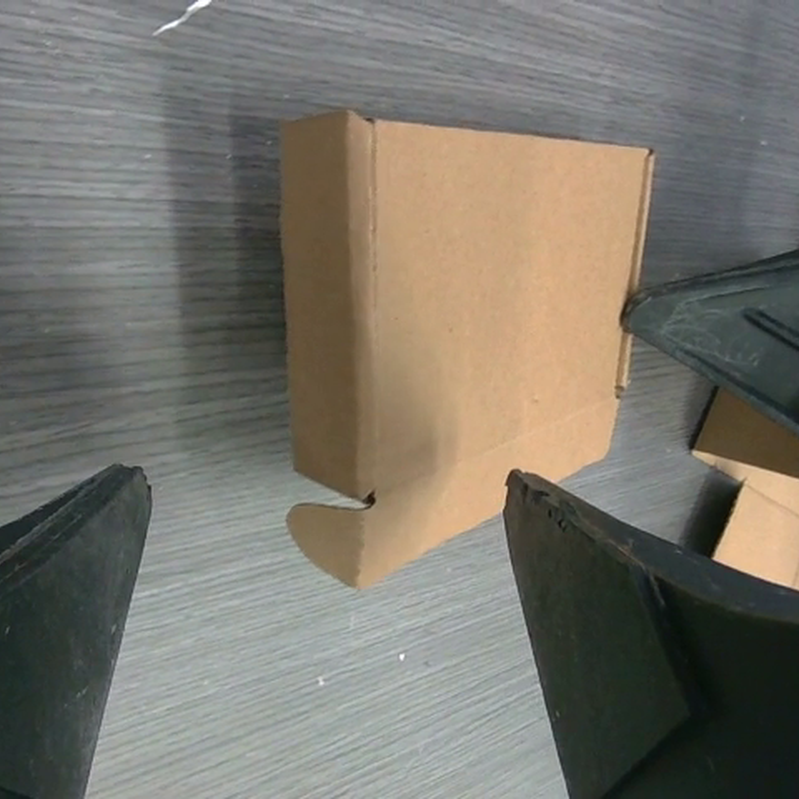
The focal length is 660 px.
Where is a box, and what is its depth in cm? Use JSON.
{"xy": [461, 265], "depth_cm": 15.2}
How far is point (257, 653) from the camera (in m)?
0.205
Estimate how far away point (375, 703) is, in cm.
23.9
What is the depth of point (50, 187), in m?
0.143
